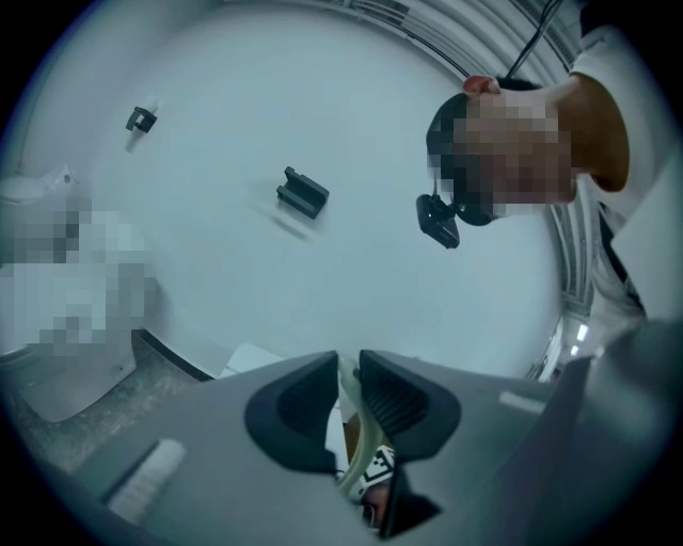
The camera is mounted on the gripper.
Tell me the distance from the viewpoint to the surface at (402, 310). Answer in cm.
72.3
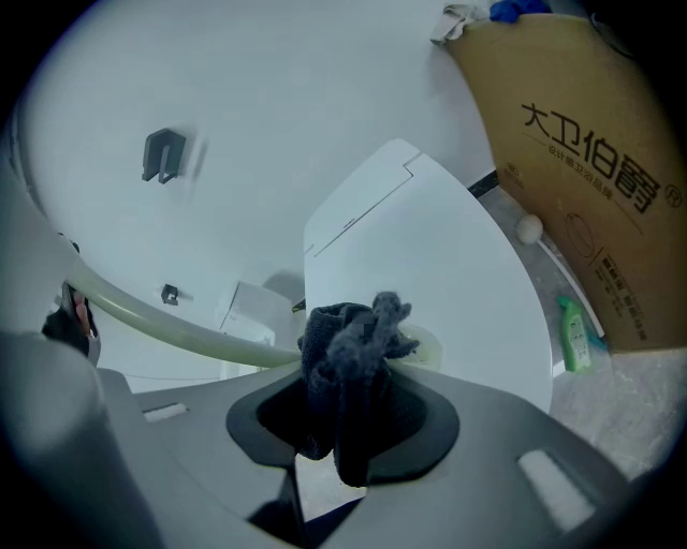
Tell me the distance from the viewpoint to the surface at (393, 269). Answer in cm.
24.5
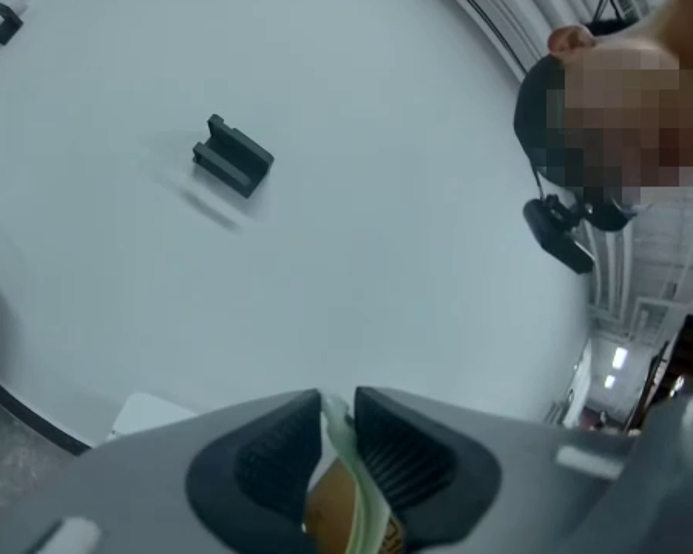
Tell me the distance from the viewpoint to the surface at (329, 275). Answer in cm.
66.4
